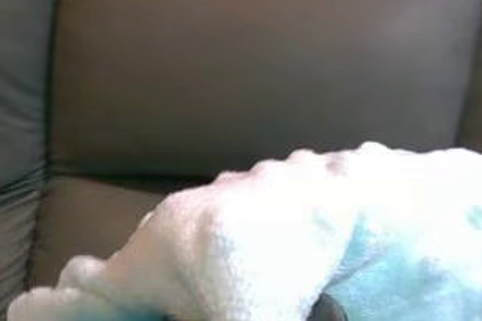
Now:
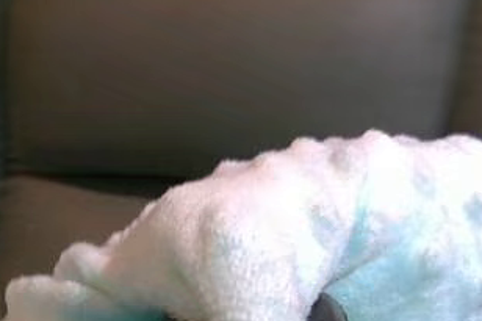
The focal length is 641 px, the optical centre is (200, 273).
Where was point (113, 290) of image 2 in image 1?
moved
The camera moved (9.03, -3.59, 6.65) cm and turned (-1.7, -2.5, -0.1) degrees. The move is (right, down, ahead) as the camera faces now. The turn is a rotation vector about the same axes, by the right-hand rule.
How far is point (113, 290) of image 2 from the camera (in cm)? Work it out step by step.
Match in image 1: it moved, so can't triangulate
Depth ≈ 10.6 cm
